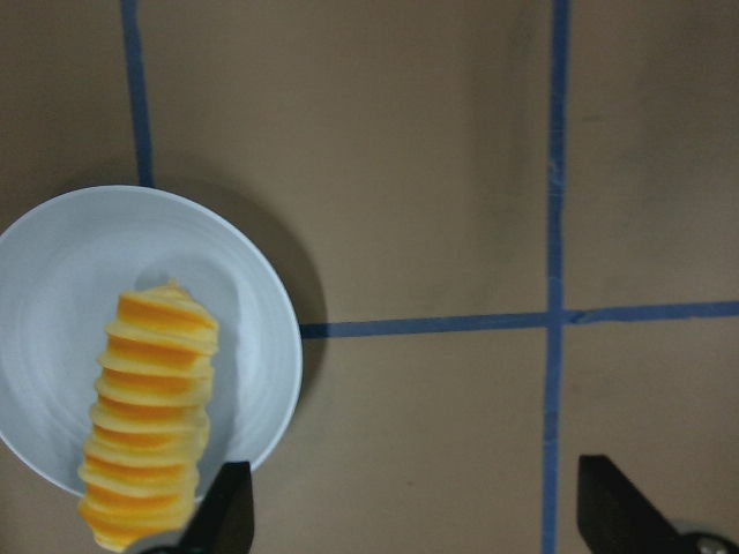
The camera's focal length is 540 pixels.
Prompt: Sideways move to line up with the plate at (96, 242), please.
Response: 19.7 cm to the left.

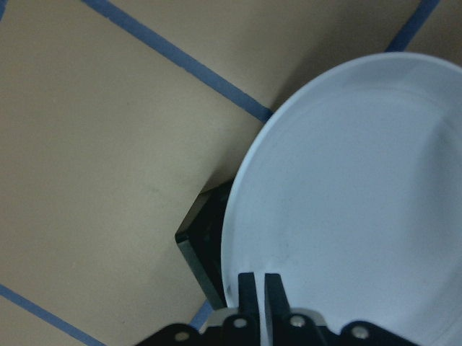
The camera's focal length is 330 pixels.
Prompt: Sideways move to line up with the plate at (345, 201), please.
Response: 5.2 cm to the right.

